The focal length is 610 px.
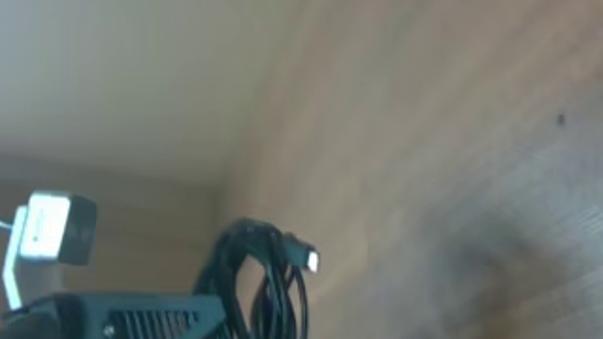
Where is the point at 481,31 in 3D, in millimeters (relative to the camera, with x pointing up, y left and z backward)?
(81, -106, -347)

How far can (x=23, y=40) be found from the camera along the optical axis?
32.50 inches

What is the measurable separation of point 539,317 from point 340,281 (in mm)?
244

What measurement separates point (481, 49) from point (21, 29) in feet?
2.167

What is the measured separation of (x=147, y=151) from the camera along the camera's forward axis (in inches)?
41.57

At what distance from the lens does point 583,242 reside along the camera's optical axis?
0.246m

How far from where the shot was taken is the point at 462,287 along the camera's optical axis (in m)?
0.326

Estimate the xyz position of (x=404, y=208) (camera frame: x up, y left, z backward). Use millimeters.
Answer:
(-25, -69, -409)

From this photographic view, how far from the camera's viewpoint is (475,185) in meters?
0.328

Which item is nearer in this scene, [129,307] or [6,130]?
[129,307]

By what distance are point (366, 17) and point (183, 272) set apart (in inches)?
26.39

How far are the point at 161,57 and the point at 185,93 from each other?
82 millimetres

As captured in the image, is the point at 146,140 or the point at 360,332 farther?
the point at 146,140

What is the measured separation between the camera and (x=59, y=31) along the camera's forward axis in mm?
807

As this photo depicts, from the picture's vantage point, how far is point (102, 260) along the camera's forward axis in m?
1.049

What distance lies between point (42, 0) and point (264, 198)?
1.191 ft

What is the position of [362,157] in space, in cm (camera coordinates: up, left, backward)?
(1.0, -5.1, -49.5)

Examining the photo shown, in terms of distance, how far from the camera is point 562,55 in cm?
27.3

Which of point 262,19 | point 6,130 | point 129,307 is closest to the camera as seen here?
point 129,307

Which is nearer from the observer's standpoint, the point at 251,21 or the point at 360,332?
the point at 360,332

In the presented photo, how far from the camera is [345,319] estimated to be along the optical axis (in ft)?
1.561

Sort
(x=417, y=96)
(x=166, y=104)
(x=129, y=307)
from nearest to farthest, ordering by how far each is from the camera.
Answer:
(x=129, y=307) < (x=417, y=96) < (x=166, y=104)

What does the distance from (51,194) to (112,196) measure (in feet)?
2.458
